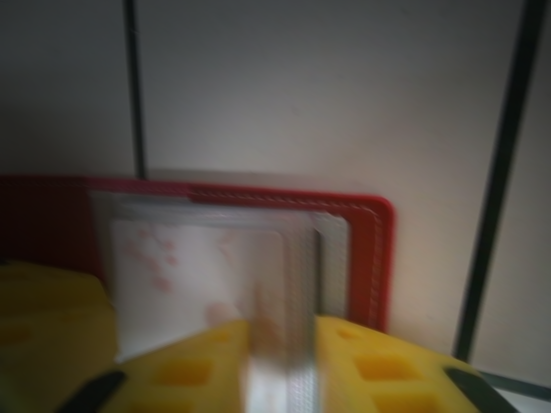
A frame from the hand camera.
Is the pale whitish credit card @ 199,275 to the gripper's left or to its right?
Left
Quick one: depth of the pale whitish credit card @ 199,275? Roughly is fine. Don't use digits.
Nine centimetres
